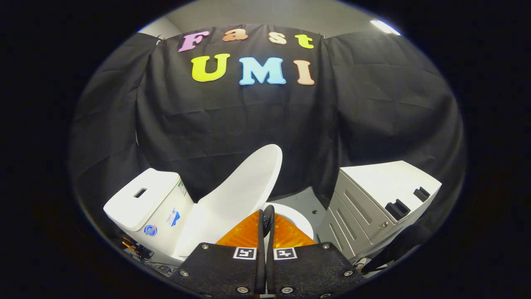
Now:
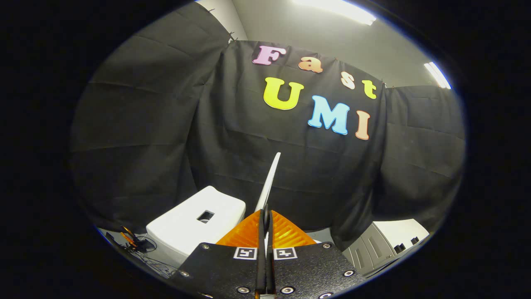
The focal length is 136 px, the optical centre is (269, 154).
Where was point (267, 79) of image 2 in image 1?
[193, 60]
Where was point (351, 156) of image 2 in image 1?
[300, 103]
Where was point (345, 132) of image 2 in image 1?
[283, 81]
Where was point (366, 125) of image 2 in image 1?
[308, 71]
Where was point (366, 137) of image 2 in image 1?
[310, 82]
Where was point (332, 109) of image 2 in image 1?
[262, 64]
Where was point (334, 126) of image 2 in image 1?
[269, 78]
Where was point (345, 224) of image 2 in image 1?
[325, 178]
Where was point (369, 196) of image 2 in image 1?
[338, 142]
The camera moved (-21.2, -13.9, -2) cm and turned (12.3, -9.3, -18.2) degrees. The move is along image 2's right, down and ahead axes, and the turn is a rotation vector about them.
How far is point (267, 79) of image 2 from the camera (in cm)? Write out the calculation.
Match in image 1: (193, 60)
Lens distortion: too large to triangulate
Depth ≈ 104.3 cm
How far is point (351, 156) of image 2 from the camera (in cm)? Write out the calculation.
Match in image 1: (300, 103)
Lens distortion: too large to triangulate
Depth ≈ 105.3 cm
